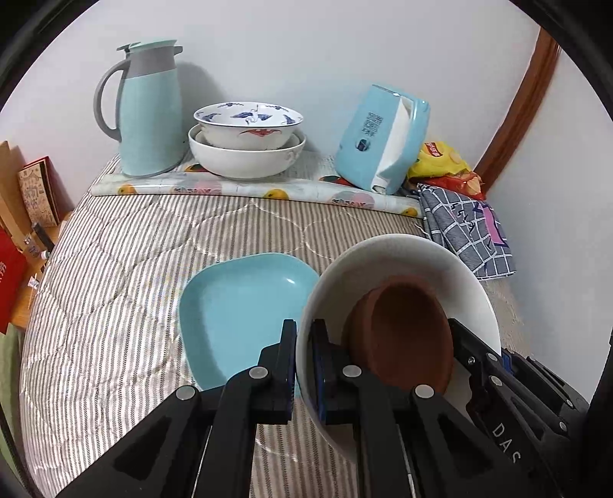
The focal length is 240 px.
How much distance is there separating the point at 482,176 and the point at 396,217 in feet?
1.49

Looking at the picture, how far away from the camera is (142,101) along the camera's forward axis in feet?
0.74

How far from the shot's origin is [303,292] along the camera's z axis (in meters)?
0.25

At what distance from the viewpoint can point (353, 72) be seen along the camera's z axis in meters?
0.35

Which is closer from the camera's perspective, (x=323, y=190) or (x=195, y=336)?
(x=195, y=336)

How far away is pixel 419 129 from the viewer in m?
0.27

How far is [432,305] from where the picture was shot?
0.12 metres

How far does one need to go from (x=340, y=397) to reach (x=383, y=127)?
15.60 inches

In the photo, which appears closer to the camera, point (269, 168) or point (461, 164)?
point (269, 168)

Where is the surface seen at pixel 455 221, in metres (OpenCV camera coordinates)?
(0.267, -0.080, 0.343)

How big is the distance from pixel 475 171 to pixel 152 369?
893 millimetres

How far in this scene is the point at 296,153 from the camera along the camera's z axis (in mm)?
333

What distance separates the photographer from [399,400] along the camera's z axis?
0.07 meters

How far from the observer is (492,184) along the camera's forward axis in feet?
1.75

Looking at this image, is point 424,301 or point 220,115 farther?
point 220,115

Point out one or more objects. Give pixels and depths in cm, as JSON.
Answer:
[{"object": "tilted white bowl", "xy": [402, 257], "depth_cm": 12.9}]

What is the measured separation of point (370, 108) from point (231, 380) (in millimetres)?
426

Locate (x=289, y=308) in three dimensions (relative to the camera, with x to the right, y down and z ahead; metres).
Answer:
(-0.014, 0.044, 0.246)
